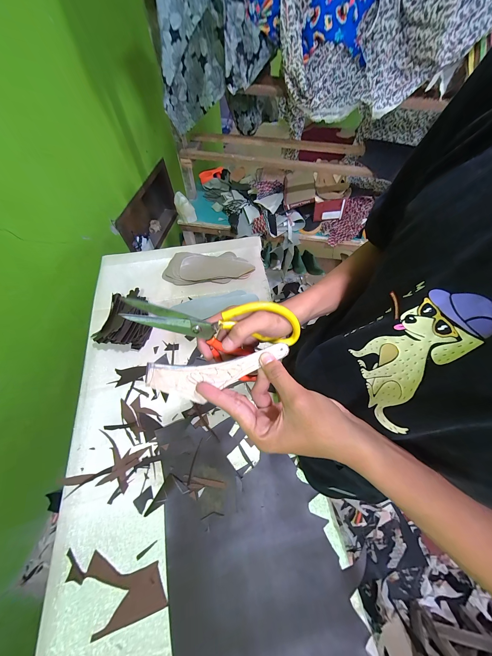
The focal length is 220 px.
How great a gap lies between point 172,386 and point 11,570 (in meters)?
1.402

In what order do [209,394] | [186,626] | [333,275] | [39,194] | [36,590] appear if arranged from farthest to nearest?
[39,194], [36,590], [186,626], [333,275], [209,394]

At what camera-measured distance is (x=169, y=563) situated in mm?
453

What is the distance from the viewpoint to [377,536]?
3.237 feet

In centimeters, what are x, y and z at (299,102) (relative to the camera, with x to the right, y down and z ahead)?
(17.1, -72.9, 71.6)

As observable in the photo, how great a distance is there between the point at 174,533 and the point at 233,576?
14.4 cm

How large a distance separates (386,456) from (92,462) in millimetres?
635

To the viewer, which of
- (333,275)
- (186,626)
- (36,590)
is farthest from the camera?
(36,590)

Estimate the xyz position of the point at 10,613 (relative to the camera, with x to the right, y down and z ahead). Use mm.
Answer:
(-834, 1012, 788)

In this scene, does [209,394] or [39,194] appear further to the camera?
[39,194]

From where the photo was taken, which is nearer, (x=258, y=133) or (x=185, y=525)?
(x=185, y=525)

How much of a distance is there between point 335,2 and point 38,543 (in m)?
2.134

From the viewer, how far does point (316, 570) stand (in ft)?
1.452

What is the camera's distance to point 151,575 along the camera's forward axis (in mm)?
443

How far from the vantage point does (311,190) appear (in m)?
1.020

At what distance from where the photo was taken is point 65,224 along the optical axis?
1404 millimetres

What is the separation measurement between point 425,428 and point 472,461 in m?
0.032

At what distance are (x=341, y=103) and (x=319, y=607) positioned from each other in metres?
1.318

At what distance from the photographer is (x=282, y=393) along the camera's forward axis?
0.209 metres

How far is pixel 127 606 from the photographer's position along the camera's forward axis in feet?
1.388

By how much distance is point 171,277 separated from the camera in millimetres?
789

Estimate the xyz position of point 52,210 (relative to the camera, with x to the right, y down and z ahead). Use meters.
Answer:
(-1.124, -0.682, 1.292)

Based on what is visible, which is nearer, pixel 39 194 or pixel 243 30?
pixel 243 30
